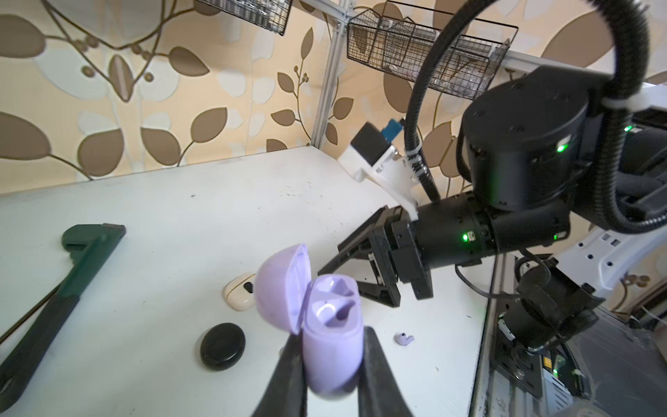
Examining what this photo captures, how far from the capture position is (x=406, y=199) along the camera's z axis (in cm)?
20.7

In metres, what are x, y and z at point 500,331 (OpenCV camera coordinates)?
(0.296, 0.204, 0.412)

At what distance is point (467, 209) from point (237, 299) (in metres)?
0.297

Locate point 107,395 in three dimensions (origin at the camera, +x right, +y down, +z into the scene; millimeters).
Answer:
(-221, 171, 227)

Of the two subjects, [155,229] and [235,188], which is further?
[235,188]

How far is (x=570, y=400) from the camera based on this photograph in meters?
0.352

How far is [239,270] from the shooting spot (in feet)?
1.241

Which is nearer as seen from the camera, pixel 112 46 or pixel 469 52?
pixel 112 46

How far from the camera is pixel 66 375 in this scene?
0.757 ft

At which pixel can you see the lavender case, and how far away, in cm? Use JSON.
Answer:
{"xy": [334, 310], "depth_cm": 8.1}

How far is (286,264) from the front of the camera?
8.6cm

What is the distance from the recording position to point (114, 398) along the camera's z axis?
22.7 centimetres

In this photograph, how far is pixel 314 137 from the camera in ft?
3.110

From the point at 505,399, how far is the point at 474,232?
0.996ft

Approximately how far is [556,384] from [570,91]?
0.463 meters

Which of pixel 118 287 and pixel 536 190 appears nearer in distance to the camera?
pixel 536 190

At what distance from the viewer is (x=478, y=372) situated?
1.153 feet

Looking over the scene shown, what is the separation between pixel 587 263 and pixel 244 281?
18.89 inches
